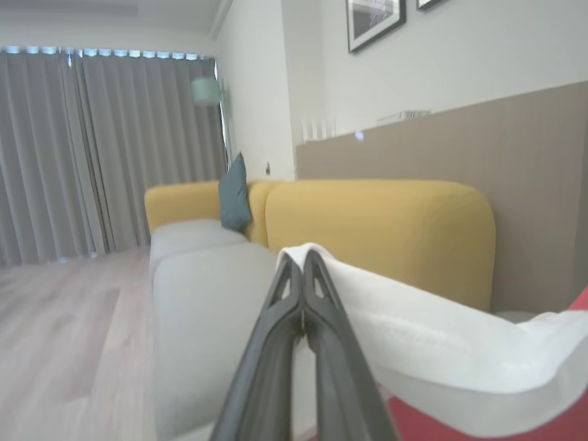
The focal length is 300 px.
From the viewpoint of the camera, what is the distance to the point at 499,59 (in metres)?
1.018

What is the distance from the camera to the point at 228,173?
6.825 ft

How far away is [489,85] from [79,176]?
140.40 inches

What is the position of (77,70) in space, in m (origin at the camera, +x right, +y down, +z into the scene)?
(-2.183, -1.514, 3.038)

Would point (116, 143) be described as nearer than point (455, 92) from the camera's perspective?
No

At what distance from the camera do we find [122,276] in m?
2.414

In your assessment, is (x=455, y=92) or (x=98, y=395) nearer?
(x=98, y=395)

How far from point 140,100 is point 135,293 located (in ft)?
7.502

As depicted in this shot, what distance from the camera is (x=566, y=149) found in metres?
0.664

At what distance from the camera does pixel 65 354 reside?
132.6cm

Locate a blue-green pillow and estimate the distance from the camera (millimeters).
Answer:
(234, 192), 1947 millimeters

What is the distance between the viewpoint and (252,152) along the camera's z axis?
2.795m

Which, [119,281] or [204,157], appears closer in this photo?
[119,281]

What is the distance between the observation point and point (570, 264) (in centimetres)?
68.0

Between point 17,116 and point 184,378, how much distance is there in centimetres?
358.3

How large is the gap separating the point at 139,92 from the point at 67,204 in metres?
1.404

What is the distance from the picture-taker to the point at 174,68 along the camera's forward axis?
3429 mm

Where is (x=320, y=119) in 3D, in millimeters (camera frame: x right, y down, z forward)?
(177, -666, 2009)
